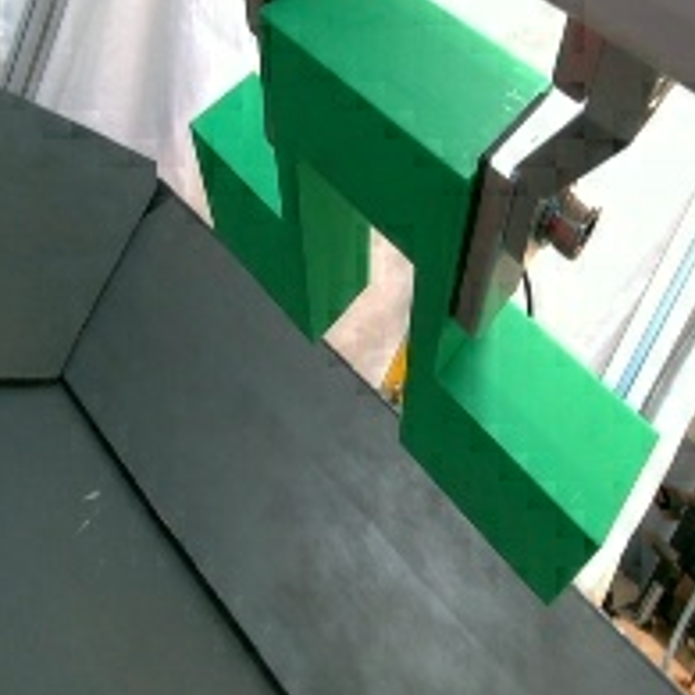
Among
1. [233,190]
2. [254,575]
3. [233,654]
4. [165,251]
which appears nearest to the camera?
[233,190]

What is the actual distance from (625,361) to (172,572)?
422 mm

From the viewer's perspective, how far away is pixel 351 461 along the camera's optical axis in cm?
50.4

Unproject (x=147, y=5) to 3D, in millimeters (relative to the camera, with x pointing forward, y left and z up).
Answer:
(838, 308, 396)

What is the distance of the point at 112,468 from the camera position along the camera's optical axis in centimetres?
49.6

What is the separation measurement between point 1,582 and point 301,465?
233 mm

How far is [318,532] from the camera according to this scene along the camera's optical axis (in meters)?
0.47

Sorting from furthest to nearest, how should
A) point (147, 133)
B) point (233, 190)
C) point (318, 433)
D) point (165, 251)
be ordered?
point (147, 133)
point (165, 251)
point (318, 433)
point (233, 190)

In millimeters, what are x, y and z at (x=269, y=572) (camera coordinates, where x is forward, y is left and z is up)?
(456, 63, -136)

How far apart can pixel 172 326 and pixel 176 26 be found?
1.259 feet

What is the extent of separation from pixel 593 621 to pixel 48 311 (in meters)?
0.52

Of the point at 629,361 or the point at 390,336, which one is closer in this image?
the point at 629,361

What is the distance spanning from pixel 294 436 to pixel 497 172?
0.43 meters

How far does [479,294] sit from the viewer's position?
11.5 centimetres

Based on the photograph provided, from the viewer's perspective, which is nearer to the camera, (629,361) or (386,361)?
(629,361)

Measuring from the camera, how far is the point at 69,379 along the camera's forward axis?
0.54 metres

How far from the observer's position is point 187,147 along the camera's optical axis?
728 millimetres

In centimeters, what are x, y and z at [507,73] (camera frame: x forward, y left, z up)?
(11.2, -3.3, 4.2)

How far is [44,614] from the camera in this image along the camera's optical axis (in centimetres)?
35.4

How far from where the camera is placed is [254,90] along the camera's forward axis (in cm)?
18.9

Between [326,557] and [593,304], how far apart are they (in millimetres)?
316

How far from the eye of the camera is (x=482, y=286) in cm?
11.3

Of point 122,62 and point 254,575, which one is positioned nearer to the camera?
point 254,575
